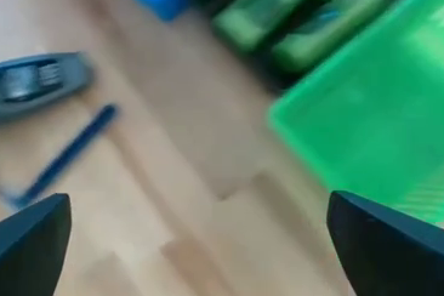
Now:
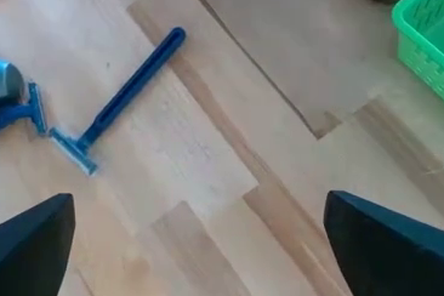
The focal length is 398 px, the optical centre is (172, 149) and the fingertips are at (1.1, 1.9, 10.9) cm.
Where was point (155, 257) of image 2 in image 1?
out of view
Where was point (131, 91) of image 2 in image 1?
[70, 155]
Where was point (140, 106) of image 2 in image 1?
[77, 169]
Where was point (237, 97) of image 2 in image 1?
[158, 164]
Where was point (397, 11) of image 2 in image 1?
[271, 113]
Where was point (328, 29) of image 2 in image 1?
[230, 111]
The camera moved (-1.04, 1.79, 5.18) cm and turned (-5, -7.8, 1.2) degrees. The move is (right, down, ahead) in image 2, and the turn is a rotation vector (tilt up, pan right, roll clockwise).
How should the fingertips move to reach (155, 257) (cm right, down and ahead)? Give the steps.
Match in image 1: out of view, so can't triangulate
Estimated depth ≈ 25.4 cm
Right of the camera = (x - centre x) · depth / focal length = (155 - 172) · 25.4 / 398 = -1.1 cm
Down from the camera = (y - centre y) · depth / focal length = (257 - 149) · 25.4 / 398 = 6.9 cm
Offset = (right, down, depth) - fingertips = (-1.1, 6.9, 25.4) - (1.1, 1.9, 10.9) = (-2.2, 5.0, 14.5) cm
Between the fingers? no
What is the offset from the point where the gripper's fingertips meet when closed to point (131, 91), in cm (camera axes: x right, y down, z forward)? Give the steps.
Match in image 1: (70, 155)
Lens distortion: small
Without the rotation = (70, 155) rotated by (5, 7.8, -1.2) degrees = (126, 122)
Disparity in y = 122 - 91 = 31 px
Pixels from centre = 122 - 149 = -27 px
Depth = (focal length · move down - pixels from centre · move ahead) / disparity = (398 · 1.79 - (-27) · 5.18) / 31 = (712.42 - (-139.86)) / 31 = 852.28 / 31 = 27.5 cm
Right of the camera = (x - centre x) · depth / focal length = (131 - 172) · 27.5 / 398 = -2.8 cm
Down from the camera = (y - centre y) · depth / focal length = (91 - 149) · 27.5 / 398 = -4.0 cm
Offset = (right, down, depth) - fingertips = (-2.8, -4.0, 27.5) - (1.1, 1.9, 10.9) = (-3.9, -5.9, 16.6) cm
Between the fingers? no
